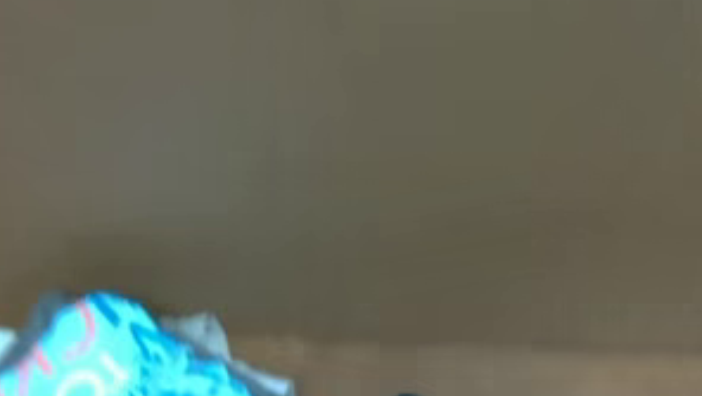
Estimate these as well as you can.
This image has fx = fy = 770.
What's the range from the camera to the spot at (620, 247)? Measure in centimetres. 69.7
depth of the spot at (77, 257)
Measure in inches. 29.2
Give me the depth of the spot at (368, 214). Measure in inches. 26.9
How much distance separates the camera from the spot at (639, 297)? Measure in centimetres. 74.3
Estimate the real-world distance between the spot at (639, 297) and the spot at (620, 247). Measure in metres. 0.079
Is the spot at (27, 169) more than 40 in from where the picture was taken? no
